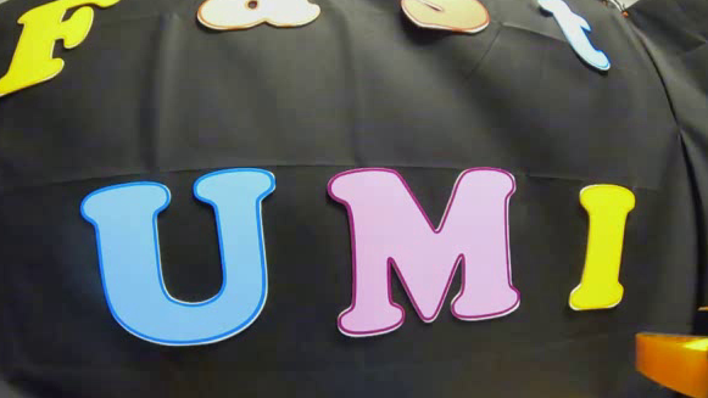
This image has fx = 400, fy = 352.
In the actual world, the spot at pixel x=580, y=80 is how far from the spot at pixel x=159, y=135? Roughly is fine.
98cm
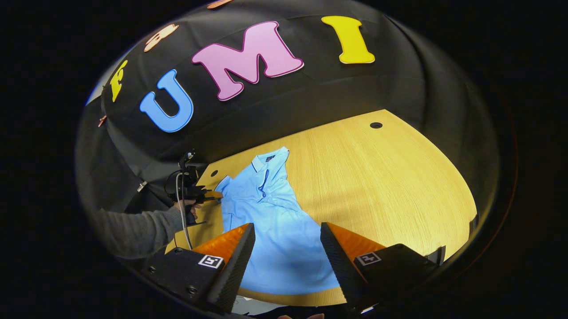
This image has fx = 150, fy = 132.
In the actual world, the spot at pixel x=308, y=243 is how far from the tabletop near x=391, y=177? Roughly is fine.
28cm
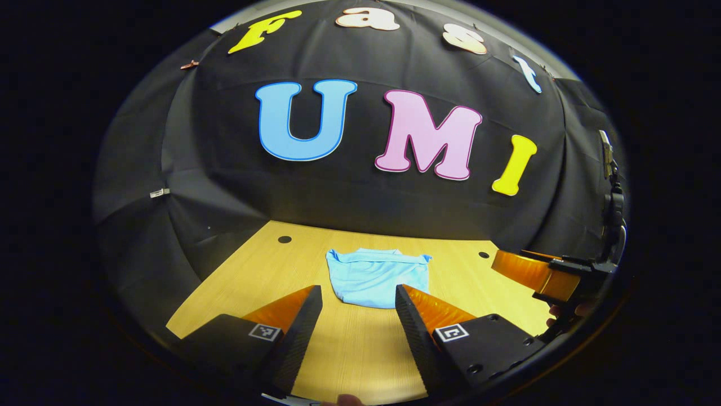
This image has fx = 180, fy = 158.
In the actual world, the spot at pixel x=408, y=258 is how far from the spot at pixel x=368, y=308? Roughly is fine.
28cm
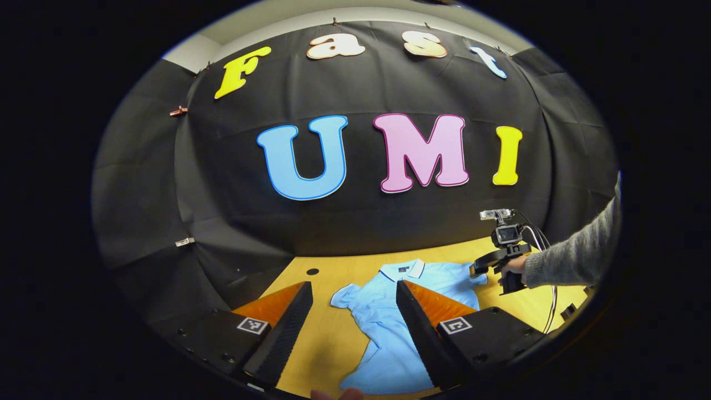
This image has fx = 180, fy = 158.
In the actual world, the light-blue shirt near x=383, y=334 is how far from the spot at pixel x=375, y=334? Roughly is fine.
2cm
